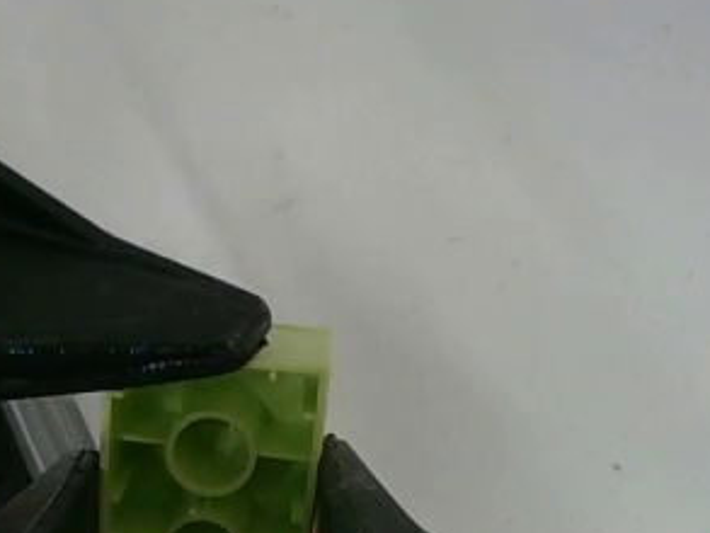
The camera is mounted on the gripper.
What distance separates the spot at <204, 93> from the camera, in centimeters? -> 47.9
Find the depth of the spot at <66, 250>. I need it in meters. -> 0.137
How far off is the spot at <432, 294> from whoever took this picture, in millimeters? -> 404
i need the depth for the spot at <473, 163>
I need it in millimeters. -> 403
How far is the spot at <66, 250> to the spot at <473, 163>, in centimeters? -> 28.3
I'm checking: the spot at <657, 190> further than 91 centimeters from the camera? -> no
